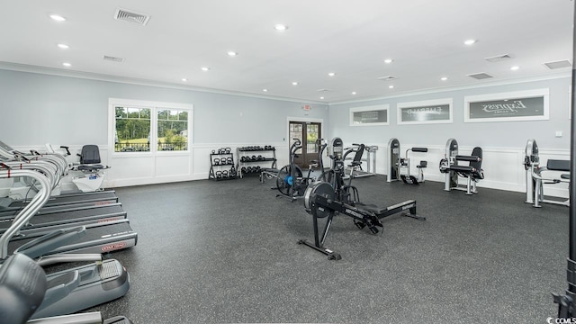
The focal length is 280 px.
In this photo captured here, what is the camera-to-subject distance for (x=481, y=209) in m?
5.11

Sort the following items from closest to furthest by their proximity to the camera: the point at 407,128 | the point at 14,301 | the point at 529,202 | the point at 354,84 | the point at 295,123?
the point at 14,301, the point at 529,202, the point at 354,84, the point at 407,128, the point at 295,123

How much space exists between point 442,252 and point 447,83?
5673mm

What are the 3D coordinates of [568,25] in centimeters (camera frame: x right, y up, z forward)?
(362, 176, 359)

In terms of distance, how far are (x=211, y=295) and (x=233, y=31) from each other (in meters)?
3.35

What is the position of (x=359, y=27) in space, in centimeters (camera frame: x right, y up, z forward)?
(97, 182, 375)

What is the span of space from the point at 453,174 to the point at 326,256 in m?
5.61

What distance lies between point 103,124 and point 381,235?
270 inches

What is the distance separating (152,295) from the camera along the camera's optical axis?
234 cm

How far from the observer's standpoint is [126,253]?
3189 mm

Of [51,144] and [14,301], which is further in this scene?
[51,144]

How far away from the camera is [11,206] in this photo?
4793mm

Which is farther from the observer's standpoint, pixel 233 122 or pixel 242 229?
pixel 233 122

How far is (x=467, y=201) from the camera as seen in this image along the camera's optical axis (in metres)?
5.75

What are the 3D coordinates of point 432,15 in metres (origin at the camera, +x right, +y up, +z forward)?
(1.76, 1.79, 3.39)

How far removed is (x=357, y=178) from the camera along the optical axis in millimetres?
8789

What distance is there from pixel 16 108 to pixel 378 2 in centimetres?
734

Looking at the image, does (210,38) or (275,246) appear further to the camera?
(210,38)

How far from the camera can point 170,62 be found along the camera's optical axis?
5543 millimetres

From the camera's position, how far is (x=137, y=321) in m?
2.00

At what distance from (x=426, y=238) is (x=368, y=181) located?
4744 mm

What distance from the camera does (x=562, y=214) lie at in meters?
4.77

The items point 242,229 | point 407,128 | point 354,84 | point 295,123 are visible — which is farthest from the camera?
point 295,123
